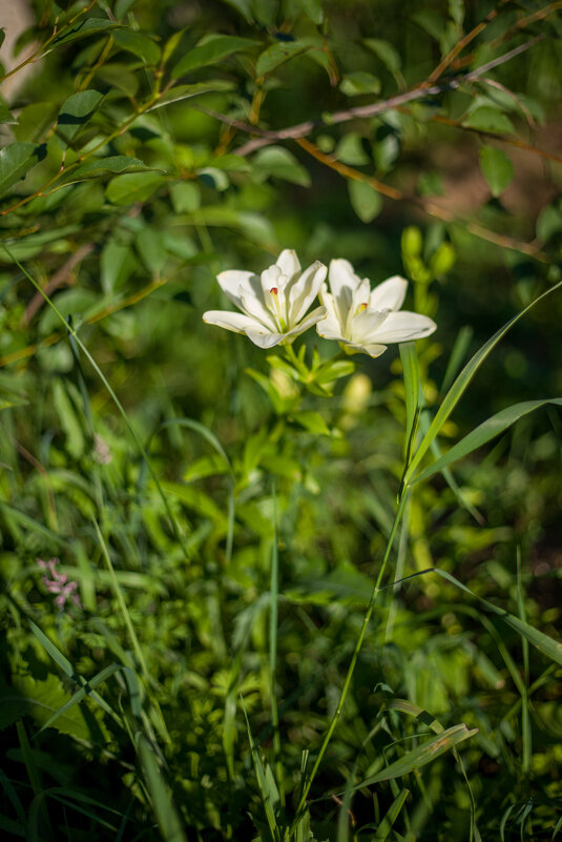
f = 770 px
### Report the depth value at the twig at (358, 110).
879 millimeters or so.

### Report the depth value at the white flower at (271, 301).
745 millimeters or so.

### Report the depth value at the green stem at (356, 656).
659 millimeters or so.

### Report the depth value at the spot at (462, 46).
834 millimeters or so.

